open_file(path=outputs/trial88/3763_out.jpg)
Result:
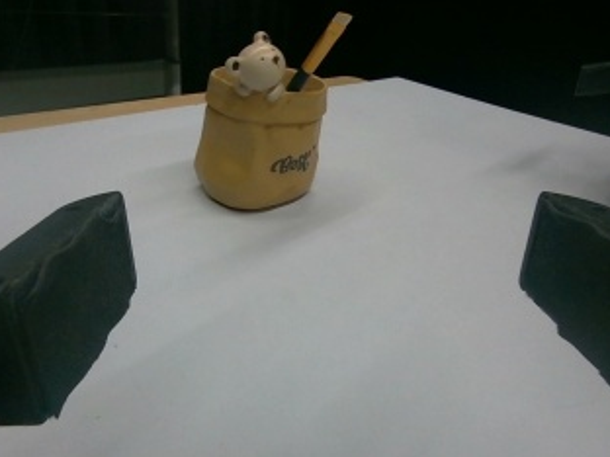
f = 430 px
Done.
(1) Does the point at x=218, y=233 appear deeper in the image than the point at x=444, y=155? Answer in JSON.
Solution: {"estimate": false}
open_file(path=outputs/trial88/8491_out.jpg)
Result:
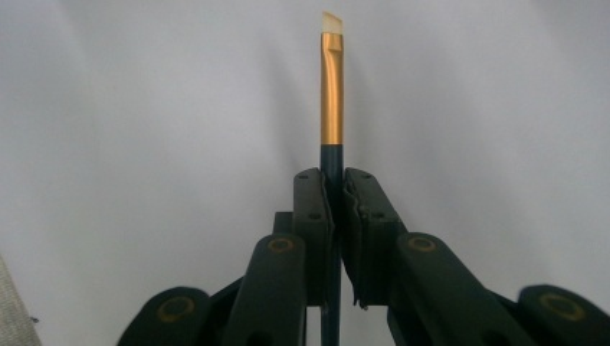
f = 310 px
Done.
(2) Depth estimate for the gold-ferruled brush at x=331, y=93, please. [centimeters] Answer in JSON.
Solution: {"estimate_cm": 8.6}
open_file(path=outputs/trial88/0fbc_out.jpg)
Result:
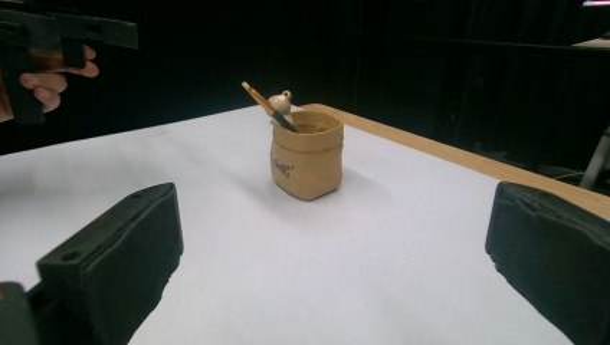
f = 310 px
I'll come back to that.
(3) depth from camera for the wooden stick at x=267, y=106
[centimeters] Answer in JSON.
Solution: {"estimate_cm": 31.6}
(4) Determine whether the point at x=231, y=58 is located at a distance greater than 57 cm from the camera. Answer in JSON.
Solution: {"estimate": true}
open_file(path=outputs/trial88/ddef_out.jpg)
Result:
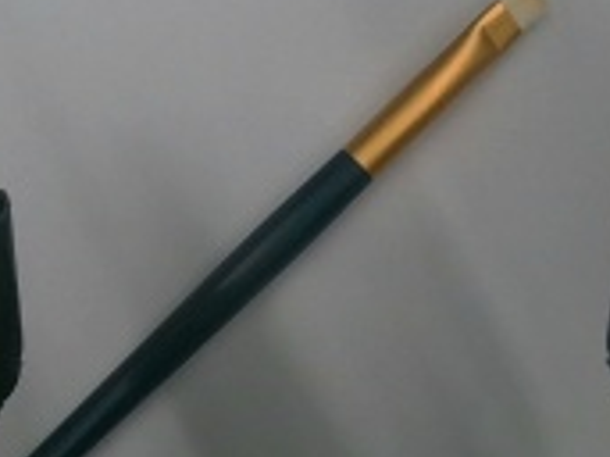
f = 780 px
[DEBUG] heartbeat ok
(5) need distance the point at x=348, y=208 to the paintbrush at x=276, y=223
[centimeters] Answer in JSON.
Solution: {"estimate_cm": 1.3}
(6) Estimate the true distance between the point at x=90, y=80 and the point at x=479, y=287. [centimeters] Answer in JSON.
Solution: {"estimate_cm": 7.6}
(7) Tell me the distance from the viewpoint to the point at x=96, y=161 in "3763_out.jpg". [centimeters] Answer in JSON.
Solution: {"estimate_cm": 31.6}
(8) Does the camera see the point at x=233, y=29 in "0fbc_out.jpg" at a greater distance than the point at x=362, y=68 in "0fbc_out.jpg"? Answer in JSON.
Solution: {"estimate": false}
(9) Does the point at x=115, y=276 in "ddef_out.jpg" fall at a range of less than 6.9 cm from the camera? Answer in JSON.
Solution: {"estimate": false}
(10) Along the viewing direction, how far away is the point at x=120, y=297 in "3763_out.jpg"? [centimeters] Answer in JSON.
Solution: {"estimate_cm": 8.4}
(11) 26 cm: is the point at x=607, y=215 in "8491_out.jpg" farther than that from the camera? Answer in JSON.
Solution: {"estimate": false}
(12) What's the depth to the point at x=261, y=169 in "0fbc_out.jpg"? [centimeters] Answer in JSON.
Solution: {"estimate_cm": 40.7}
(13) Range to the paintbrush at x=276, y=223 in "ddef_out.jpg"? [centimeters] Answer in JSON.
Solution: {"estimate_cm": 13.0}
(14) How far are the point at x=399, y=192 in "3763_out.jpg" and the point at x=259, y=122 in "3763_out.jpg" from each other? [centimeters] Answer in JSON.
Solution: {"estimate_cm": 13.8}
